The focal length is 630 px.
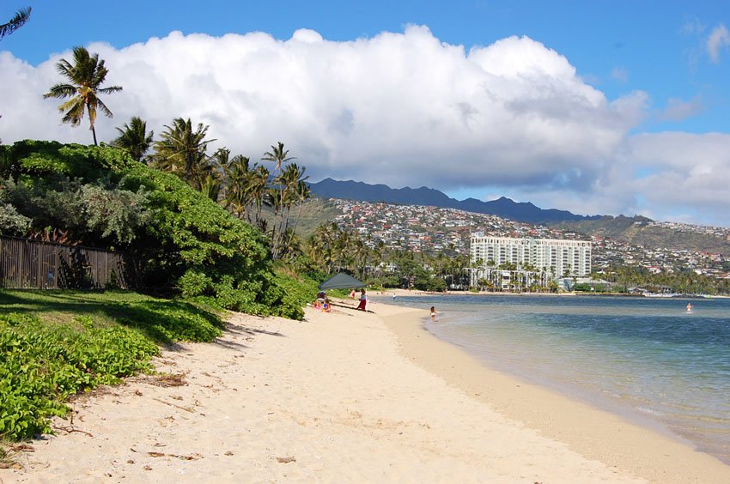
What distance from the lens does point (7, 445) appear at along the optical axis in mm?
5469

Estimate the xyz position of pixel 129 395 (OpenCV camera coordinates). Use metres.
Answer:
(-3.03, 1.97, 8.06)

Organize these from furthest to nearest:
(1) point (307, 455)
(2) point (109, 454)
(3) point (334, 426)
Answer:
(3) point (334, 426) > (1) point (307, 455) > (2) point (109, 454)

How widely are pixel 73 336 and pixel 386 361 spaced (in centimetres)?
967

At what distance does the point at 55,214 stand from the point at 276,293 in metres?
8.26

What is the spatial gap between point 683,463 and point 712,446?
1.46 meters

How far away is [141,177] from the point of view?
22609mm

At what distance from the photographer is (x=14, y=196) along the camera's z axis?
1941cm

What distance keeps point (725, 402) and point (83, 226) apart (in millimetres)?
18906

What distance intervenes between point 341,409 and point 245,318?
36.6 feet

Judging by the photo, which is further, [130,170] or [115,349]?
[130,170]

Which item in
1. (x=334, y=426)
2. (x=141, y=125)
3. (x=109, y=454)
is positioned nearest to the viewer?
(x=109, y=454)

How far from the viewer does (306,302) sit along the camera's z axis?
32.2m

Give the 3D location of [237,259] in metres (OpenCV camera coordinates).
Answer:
(-4.69, 0.65, 23.03)

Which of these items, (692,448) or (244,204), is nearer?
(692,448)

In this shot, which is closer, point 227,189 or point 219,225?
point 219,225

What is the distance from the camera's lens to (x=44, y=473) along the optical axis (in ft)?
16.9

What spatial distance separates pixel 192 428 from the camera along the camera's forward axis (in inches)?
290

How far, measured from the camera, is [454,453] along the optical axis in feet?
26.8

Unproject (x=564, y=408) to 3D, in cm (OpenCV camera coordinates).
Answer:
(394, 328, 1235)

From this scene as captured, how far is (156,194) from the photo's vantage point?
21250mm

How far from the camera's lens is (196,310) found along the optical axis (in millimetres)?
15852

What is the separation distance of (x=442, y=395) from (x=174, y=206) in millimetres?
13234
